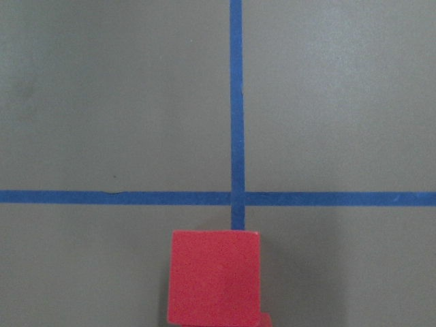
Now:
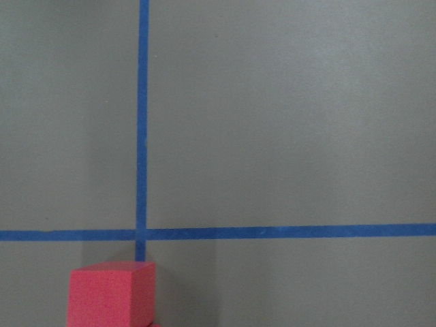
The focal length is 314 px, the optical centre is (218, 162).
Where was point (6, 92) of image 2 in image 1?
[65, 27]
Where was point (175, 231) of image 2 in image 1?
[283, 195]
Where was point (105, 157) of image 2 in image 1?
[191, 104]
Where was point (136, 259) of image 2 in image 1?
[233, 228]
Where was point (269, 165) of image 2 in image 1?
[400, 118]
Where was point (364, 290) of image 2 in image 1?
out of view
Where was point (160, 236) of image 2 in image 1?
[263, 201]
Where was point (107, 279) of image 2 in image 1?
[224, 242]
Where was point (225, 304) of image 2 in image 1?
[350, 287]
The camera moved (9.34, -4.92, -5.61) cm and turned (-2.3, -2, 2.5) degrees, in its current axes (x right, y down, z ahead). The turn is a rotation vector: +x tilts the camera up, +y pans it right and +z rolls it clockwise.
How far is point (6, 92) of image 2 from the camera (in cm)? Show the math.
Same point in image 1: (65, 27)
Lens distortion: small
With the camera's turn undone = (65, 27) rotated by (2.3, 2, -2.5) degrees = (70, 21)
Shift in y = 21 − 92 = -71 px
Pixels from centre = 21 − 162 = -141 px
Depth = (focal length × move down − pixels from centre × move ahead) / shift = (314 × (-4.92) − (-141) × (-5.61)) / (-71) = (-1544.88 − 791.01) / (-71) = -2335.89 / (-71) = 32.9 cm
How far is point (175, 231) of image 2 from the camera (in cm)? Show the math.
Same point in image 1: (283, 195)
Lens distortion: small
With the camera's turn undone = (283, 195) rotated by (2.3, 2, -2.5) degrees = (295, 179)
Shift in x = 295 − 175 = 120 px
Pixels from centre = 295 − 218 = 77 px
Depth = (focal length × move right − pixels from centre × move ahead) / shift = (314 × 9.34 − 77 × (-5.61)) / 120 = (2932.76 − (-431.97)) / 120 = 3364.73 / 120 = 28.0 cm
